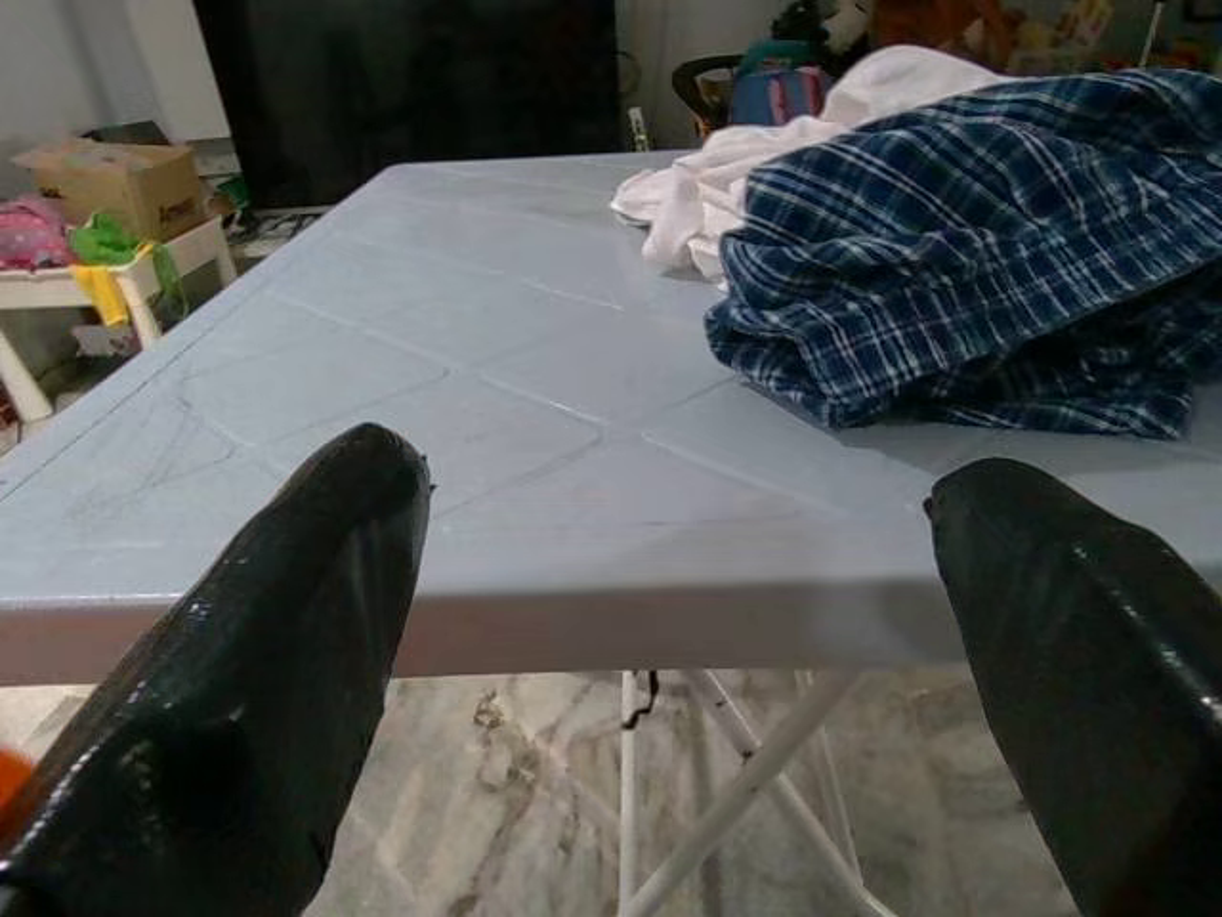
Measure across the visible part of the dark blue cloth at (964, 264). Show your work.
True span: about 13.4 cm
Opposite edges: (964, 96), (964, 423)
Span in the image = 423 - 96 = 327 px
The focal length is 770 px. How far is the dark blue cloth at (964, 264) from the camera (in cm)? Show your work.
Distance = focal length * true span / span in the image = 770 * 13.4 / 327 = 31.6 cm
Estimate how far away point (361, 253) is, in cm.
60.1
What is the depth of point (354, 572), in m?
0.075
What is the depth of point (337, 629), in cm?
7.1
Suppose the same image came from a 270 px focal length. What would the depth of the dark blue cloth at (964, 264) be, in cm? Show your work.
Distance = focal length * true span / span in the image = 270 * 13.4 / 327 = 11.1 cm
